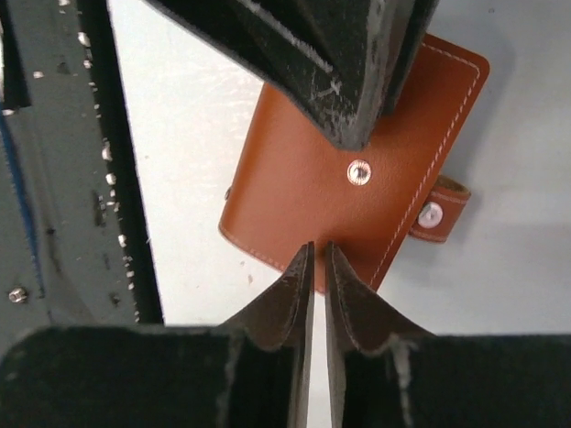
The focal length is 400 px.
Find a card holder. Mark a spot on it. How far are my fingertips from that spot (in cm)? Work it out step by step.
Where the fingertips would meet: at (318, 253), depth ≈ 14.9 cm
Card holder: at (315, 193), depth ≈ 15.0 cm
Ahead = object depth - fingertip depth = 15.0 - 14.9 = 0.1 cm
Right of the fingertips ≈ -0.1 cm
Down from the fingertips ≈ -2.2 cm
Total distance = √(ahead² + right² + down²) = √(0.1² + (-0.1)² + (-2.2)²) = 2.2 cm
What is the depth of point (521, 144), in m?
0.155
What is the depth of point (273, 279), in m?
0.198
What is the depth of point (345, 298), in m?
0.094
